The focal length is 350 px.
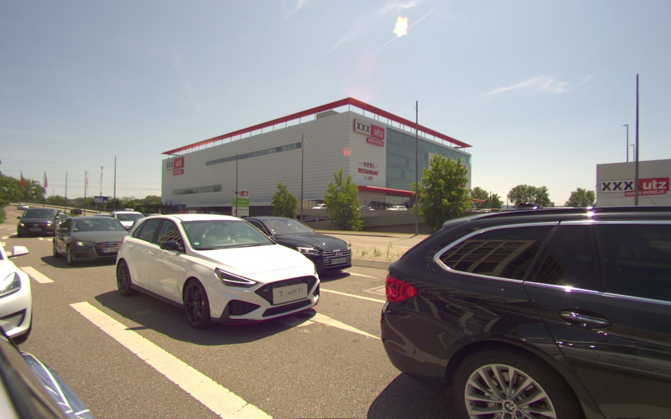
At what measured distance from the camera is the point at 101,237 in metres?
10.2

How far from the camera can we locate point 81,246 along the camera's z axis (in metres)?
9.78

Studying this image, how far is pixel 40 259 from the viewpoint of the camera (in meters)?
11.7

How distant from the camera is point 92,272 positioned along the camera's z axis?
29.3 ft

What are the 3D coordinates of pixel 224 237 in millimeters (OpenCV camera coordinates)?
(-1921, 516, 6306)

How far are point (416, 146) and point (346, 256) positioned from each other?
24507mm

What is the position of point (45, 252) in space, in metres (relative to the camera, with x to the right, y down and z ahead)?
(-11.33, 1.72, 13.86)

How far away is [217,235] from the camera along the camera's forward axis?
620cm

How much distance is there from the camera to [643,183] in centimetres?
2814

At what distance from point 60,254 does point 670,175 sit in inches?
1518

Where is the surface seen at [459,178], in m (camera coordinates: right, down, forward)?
(12.24, -2.72, 33.12)

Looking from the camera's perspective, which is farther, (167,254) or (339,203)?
(339,203)

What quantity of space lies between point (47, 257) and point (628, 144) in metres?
64.3

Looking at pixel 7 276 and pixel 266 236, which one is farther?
pixel 266 236

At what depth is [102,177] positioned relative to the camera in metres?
73.8

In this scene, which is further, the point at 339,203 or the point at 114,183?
the point at 114,183

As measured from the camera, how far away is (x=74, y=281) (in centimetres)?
765

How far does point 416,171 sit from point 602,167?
52.4 ft

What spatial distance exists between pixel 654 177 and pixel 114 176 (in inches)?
2834

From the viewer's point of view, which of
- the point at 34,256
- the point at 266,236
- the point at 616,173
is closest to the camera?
the point at 266,236

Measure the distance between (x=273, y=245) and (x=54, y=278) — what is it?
614 centimetres

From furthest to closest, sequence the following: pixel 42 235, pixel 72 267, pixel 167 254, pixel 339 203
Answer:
pixel 339 203, pixel 42 235, pixel 72 267, pixel 167 254

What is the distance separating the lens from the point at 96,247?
9.86 metres
